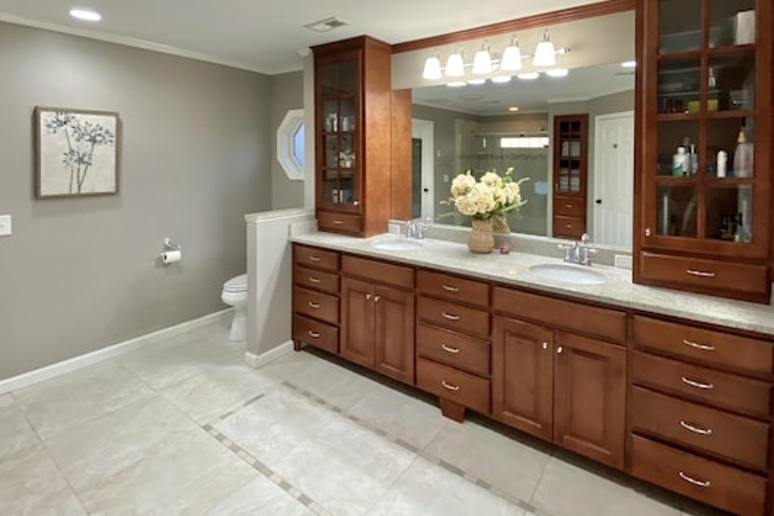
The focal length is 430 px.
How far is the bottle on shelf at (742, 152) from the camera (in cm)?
186.5
